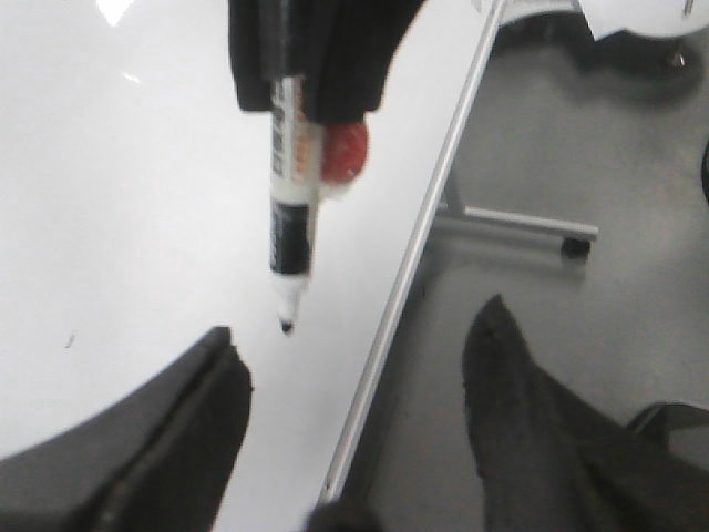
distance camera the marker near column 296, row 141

14.0 cm

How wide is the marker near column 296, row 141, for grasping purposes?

1.3 cm

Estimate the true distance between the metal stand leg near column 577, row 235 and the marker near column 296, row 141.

118.1 cm

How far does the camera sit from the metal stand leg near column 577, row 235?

120.7 cm

